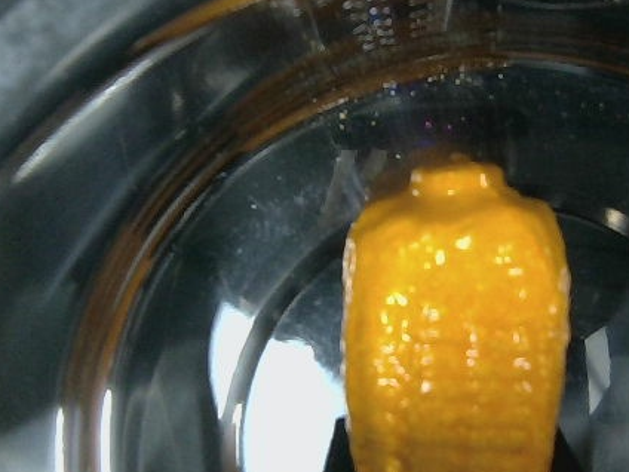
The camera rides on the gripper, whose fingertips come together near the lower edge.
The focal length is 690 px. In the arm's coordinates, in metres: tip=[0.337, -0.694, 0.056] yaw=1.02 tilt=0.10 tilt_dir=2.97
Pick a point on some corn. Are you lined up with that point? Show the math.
Corn: pixel (457, 356)
Going straight down, the gripper lands at: (444, 462)
Offset right in the image ≈ 0.002 m
Offset up in the image ≈ 0.033 m
Image right, in the arm's axes = (cos(yaw), sin(yaw)) = (cos(1.02), sin(1.02)) = (0.523, 0.852)
Image up, in the arm's axes = (-sin(yaw), cos(yaw)) = (-0.852, 0.523)
Move = offset right × image right + offset up × image up = 0.002 × (0.523, 0.852) + 0.033 × (-0.852, 0.523) = (-0.027, 0.019) m
Goal = tip + move = (0.337, -0.694) + (-0.027, 0.019) = (0.310, -0.675) m
Length of the move = √((-0.027)² + 0.019²) = 0.033 m
Lined up (within 0.02 m)? 0.033 ≥ 0.02, so no
